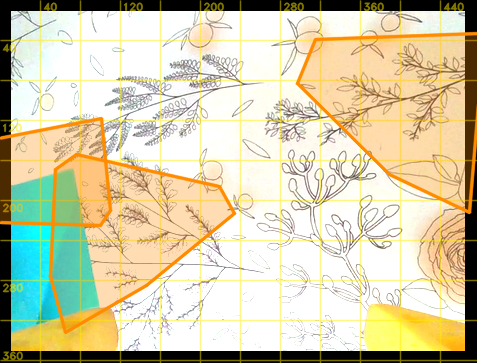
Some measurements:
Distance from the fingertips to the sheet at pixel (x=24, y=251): 5.6 in.
